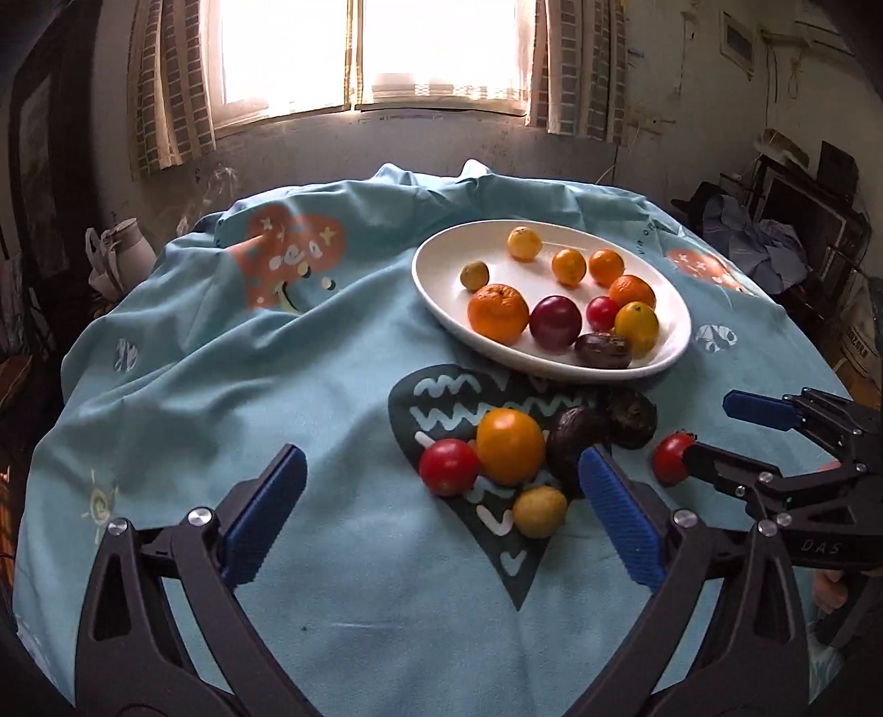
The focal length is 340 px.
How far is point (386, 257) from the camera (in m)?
0.355
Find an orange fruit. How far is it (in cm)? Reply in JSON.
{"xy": [509, 445], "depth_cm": 15.9}
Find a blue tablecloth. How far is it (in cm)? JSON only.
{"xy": [330, 358], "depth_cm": 23.8}
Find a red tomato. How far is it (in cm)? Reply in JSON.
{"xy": [447, 466], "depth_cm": 15.6}
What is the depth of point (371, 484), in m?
0.167
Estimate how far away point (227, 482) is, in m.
0.152
